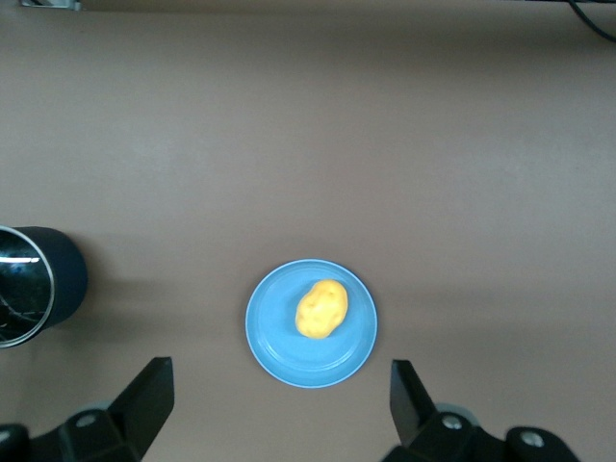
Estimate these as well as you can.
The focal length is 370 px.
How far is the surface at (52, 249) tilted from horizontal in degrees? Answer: 88
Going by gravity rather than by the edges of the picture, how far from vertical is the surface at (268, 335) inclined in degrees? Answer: 80
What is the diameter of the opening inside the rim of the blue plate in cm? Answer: 18.0
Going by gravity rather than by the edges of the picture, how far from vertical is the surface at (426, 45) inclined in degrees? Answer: 90
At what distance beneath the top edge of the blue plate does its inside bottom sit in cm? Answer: 1.5
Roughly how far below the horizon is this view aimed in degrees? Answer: 86
